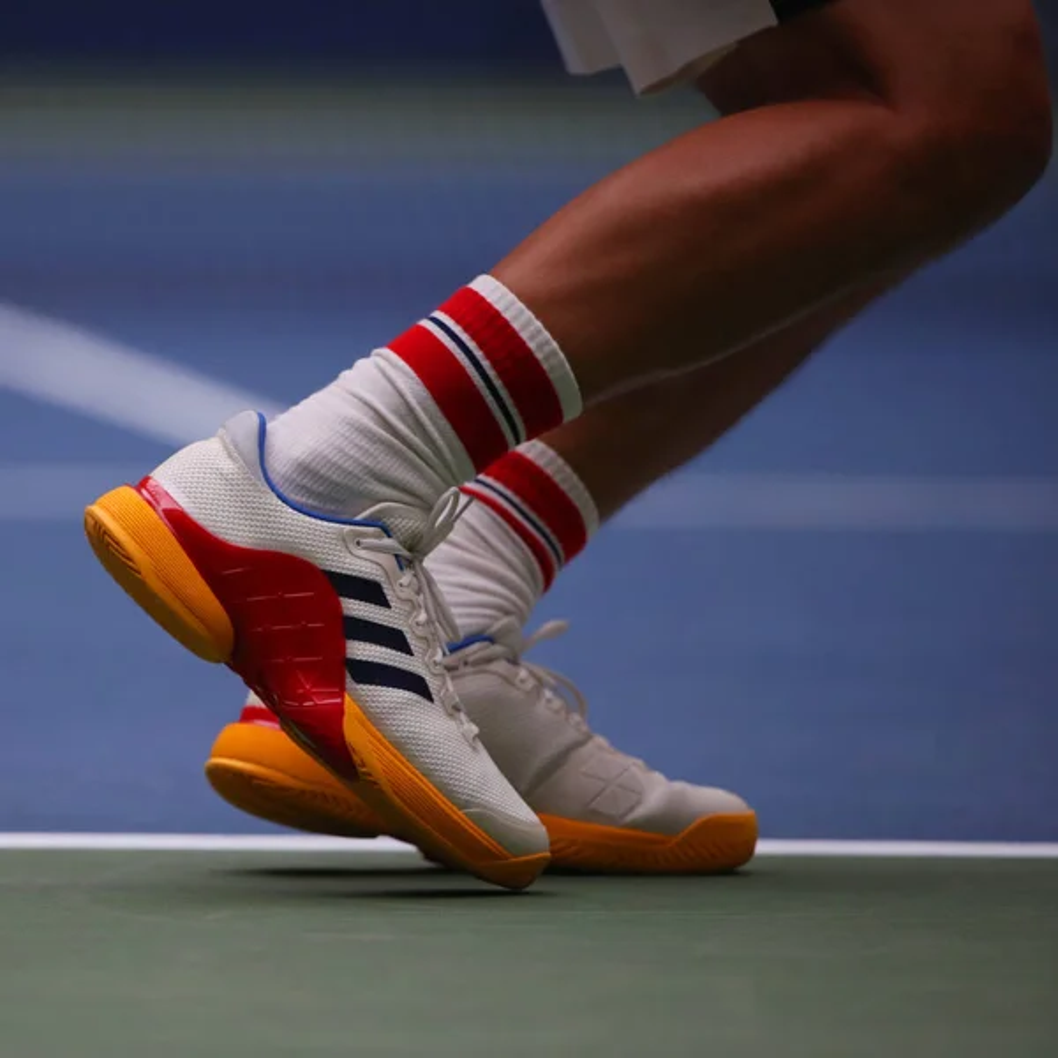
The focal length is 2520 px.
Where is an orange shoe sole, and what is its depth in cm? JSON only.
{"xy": [339, 813], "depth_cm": 143.0}
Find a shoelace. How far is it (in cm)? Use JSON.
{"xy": [431, 588], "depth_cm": 133.5}
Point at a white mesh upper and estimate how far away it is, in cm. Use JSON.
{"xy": [332, 551], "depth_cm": 127.2}
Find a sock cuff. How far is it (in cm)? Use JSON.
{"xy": [538, 505], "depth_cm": 152.4}
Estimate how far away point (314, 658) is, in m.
1.265
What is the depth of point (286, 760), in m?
1.414
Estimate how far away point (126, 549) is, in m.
1.246
